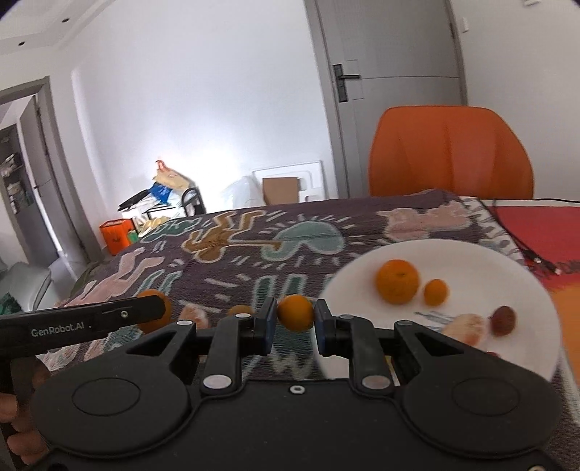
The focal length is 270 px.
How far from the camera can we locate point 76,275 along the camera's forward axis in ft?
7.458

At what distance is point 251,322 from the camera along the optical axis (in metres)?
0.097

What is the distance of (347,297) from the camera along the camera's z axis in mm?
235

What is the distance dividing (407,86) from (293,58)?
69.7 centimetres

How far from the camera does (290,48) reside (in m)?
1.334

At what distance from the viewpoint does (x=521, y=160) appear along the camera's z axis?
1.667 feet

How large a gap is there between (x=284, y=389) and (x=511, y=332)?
0.217 meters

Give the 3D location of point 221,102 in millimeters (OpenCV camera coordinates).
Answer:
(-504, -906, 1581)

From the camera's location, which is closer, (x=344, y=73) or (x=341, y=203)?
(x=341, y=203)

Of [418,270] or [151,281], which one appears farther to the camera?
[151,281]

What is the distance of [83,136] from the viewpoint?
73.98 inches

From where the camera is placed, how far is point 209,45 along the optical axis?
4.533ft

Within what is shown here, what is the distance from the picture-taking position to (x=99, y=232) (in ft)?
7.368

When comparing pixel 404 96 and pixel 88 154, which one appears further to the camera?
pixel 88 154

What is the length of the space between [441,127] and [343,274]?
622 millimetres

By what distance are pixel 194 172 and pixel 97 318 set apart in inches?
76.87

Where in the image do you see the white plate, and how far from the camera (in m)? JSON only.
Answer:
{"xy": [471, 254], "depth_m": 0.234}

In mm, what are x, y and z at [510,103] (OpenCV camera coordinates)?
(936, -597, 794)

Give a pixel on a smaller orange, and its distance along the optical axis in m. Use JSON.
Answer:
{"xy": [295, 312], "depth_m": 0.126}
